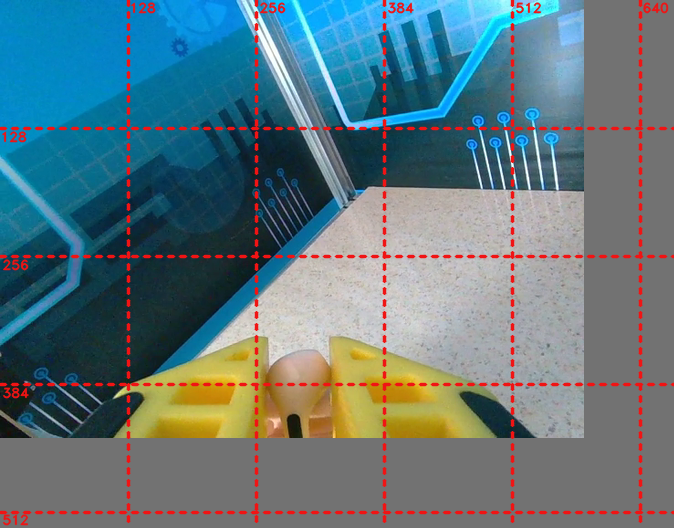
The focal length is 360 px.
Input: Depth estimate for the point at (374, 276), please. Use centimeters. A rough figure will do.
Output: 56
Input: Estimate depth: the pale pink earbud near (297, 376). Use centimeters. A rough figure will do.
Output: 8
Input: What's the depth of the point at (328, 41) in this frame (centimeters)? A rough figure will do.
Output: 65
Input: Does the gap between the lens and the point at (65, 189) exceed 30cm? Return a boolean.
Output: True
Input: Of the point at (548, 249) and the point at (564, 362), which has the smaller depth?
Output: point at (564, 362)
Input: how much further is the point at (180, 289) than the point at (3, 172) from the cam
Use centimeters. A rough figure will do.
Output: 17
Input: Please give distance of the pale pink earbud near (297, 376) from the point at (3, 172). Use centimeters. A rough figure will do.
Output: 59
